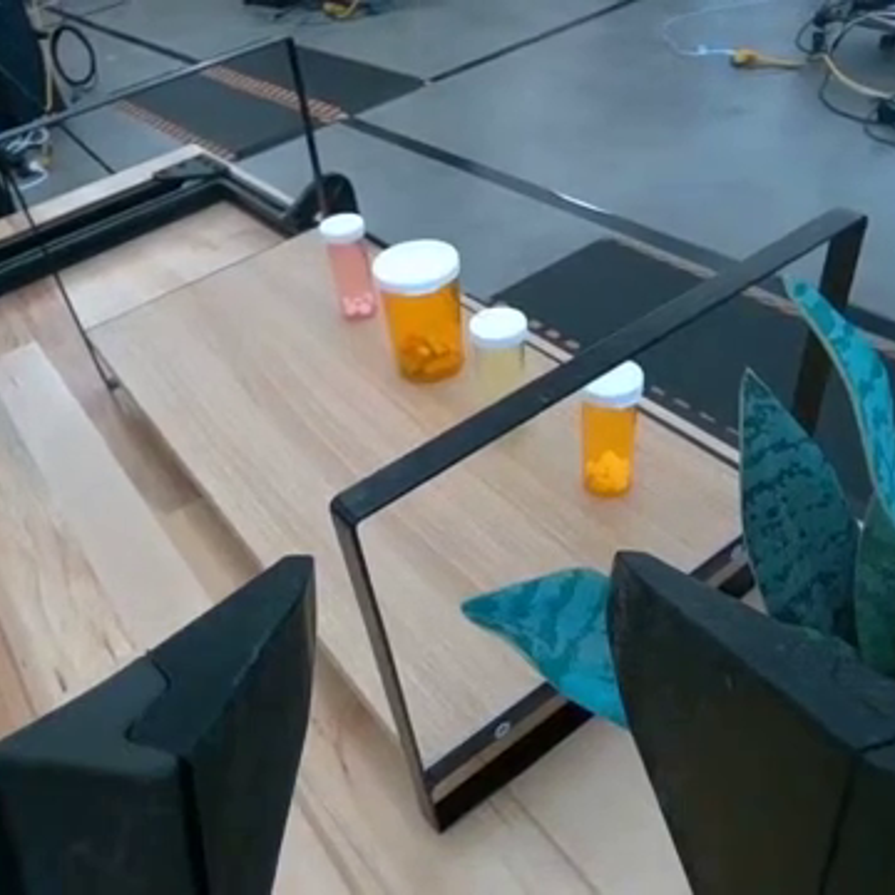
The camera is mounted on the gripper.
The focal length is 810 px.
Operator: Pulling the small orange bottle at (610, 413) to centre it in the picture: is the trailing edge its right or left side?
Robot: right
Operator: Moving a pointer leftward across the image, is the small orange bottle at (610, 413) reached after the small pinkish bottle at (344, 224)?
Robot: no
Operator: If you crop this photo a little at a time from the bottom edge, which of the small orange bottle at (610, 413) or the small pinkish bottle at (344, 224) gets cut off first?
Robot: the small orange bottle
